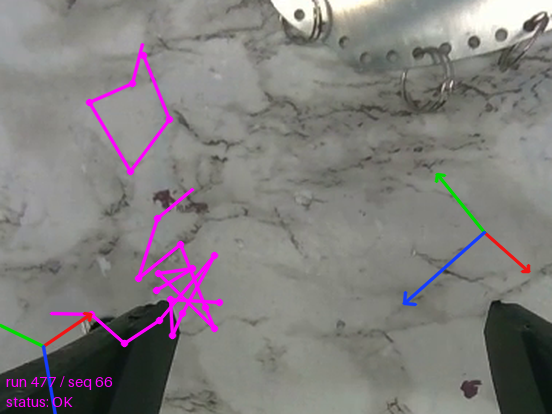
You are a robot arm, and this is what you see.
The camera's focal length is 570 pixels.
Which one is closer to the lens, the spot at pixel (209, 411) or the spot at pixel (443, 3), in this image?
The spot at pixel (443, 3).
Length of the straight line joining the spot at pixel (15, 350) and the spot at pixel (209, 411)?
About 0.105 m.
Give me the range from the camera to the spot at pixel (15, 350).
About 0.299 m.
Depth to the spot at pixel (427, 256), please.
About 0.221 m.
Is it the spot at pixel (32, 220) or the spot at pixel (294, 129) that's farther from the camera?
The spot at pixel (32, 220).
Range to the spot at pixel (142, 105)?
About 0.245 m.
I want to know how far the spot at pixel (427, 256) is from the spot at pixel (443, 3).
About 0.094 m.
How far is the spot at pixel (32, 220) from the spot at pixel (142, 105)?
About 0.080 m.
